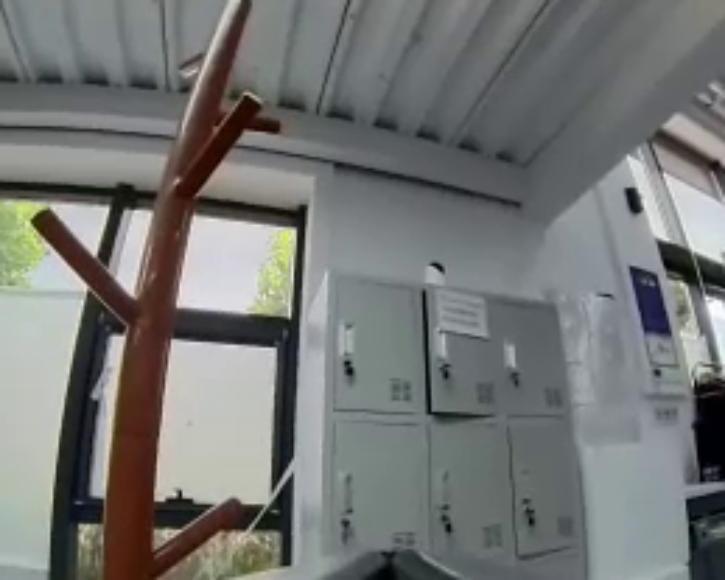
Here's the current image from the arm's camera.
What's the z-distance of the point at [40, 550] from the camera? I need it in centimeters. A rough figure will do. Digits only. 131
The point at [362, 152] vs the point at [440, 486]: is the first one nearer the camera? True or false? false
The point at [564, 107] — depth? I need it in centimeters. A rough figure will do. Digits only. 208
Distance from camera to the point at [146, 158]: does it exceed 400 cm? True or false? false
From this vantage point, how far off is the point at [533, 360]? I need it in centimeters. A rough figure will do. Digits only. 143
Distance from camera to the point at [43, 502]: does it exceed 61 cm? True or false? true
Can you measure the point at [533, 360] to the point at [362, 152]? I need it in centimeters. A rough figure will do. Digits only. 133
